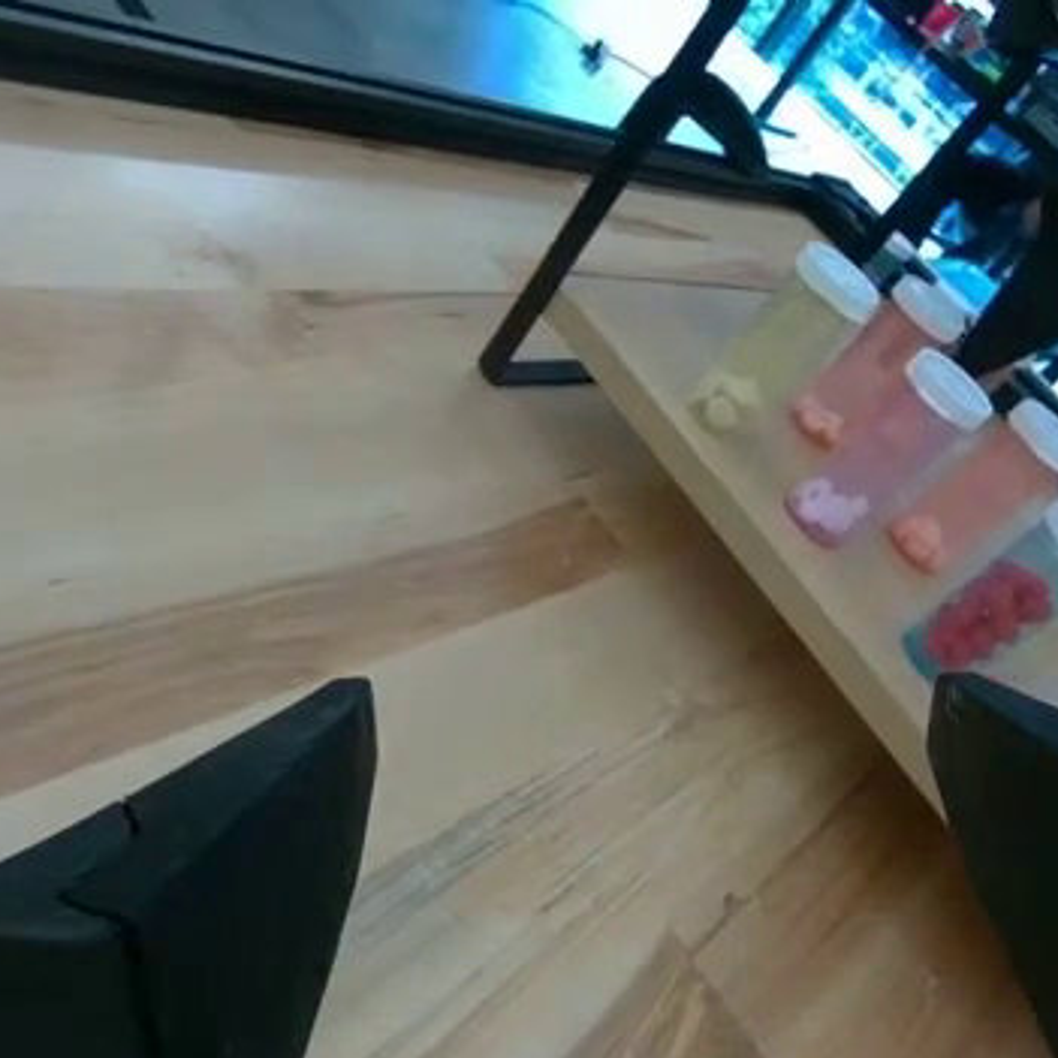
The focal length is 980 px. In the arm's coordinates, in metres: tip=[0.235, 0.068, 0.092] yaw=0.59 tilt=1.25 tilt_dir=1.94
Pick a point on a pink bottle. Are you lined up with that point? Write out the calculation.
Pink bottle: pixel (1008, 477)
Going straight down, the gripper lands at: (284, 1037)
Offset right in the image ≈ 0.160 m
Offset up in the image ≈ 0.170 m
Image right, in the arm's axes = (cos(yaw), sin(yaw)) = (cos(0.59), sin(0.59)) = (0.831, 0.556)
Image up, in the arm's axes = (-sin(yaw), cos(yaw)) = (-0.556, 0.831)
Move = offset right × image right + offset up × image up = 0.160 × (0.831, 0.556) + 0.170 × (-0.556, 0.831) = (0.038, 0.230) m
Goal = tip + move = (0.235, 0.068) + (0.038, 0.230) = (0.273, 0.298) m
Length of the move = √(0.038² + 0.230²) = 0.233 m
Lined up (within 0.02 m)? 0.233 ≥ 0.02, so no
